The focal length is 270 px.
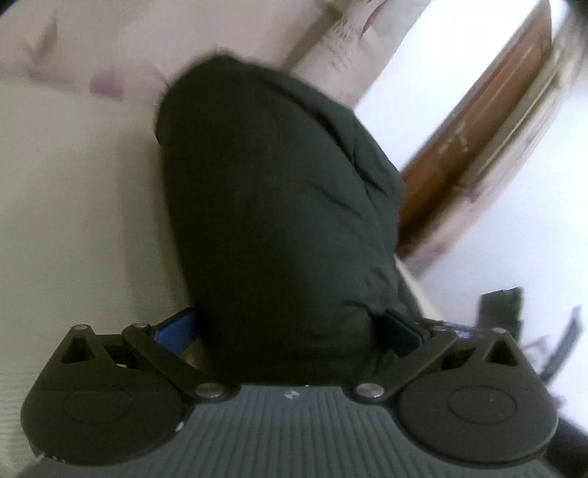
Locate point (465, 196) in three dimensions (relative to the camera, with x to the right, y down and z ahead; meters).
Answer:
(0.841, -0.246, 1.149)

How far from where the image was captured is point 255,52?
39.6 centimetres

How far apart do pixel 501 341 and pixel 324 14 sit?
0.560m

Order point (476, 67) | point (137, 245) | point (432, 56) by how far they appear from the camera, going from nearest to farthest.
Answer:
point (137, 245) → point (432, 56) → point (476, 67)

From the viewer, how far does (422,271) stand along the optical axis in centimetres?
153.6

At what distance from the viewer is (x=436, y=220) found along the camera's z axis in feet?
4.167

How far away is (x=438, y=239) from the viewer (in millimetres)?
1329

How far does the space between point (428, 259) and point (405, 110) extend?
1003 millimetres

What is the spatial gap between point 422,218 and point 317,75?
3.604ft

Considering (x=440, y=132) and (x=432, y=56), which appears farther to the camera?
(x=440, y=132)

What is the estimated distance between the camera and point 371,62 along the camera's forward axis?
1.595 feet

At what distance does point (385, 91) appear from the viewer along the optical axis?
0.606 meters

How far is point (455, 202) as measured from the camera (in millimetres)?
1191

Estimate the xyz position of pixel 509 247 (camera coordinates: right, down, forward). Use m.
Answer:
(1.314, 0.008, 1.300)

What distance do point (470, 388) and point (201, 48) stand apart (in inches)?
20.07

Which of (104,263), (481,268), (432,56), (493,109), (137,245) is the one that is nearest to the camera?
(104,263)

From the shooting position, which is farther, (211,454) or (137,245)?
(137,245)

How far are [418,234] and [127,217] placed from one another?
55.02 inches

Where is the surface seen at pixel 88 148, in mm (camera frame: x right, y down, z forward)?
(-227, -107, 221)

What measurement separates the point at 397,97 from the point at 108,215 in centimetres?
74.1

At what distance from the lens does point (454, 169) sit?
1.107 m

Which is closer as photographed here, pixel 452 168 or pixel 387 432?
pixel 387 432

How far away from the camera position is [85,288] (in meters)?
0.138
